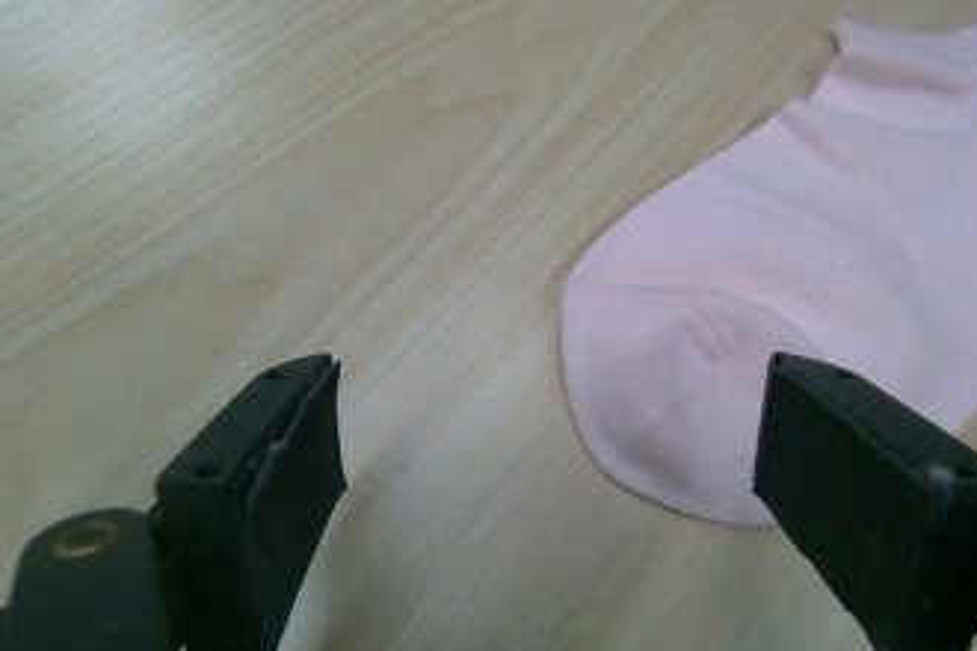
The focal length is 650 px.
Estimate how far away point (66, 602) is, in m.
0.056
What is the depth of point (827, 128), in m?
0.170
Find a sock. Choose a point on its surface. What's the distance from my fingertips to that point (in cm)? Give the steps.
Where the fingertips would meet: at (540, 398), depth ≈ 11.4 cm
Sock: at (874, 244), depth ≈ 15.7 cm
Ahead = object depth − fingertip depth = 15.7 − 11.4 = 4.3 cm
Right of the fingertips ≈ 8.6 cm
Down from the fingertips ≈ -3.5 cm
Distance = √(ahead² + right² + down²) = √(4.3² + 8.6² + (-3.5)²) = 10.2 cm
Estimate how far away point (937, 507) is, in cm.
6.4
